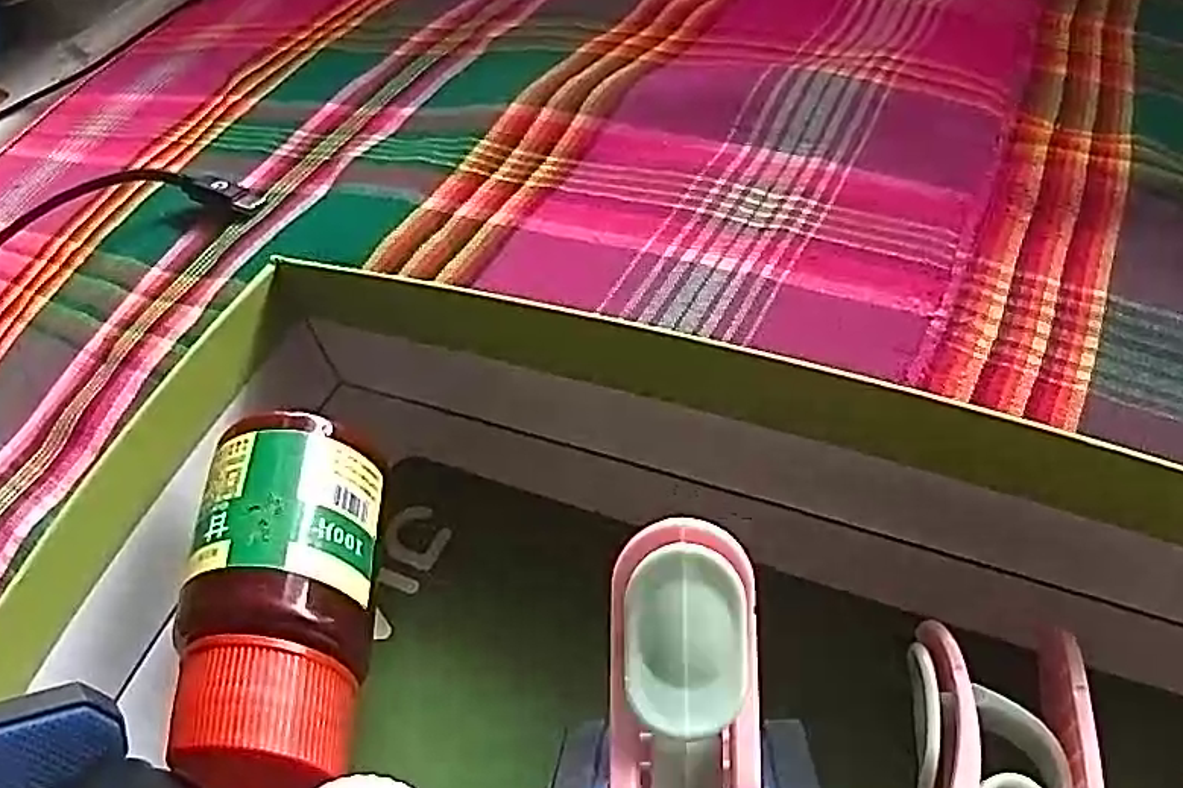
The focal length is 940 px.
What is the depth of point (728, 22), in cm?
25.9
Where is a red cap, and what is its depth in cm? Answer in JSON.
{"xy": [261, 714], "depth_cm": 11.5}
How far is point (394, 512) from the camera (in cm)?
16.5
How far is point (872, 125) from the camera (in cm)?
21.6
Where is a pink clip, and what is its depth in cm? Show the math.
Position in the image: (682, 782)
Edges: (607, 721), (758, 718)
Size in the image = √((758 - 607)² + (721 - 718)²) = 151 px
Physical size ≈ 1.9 cm
Distance from the camera = focal length · physical size / size in the image = 940 · 1.9 / 151 = 11.8 cm
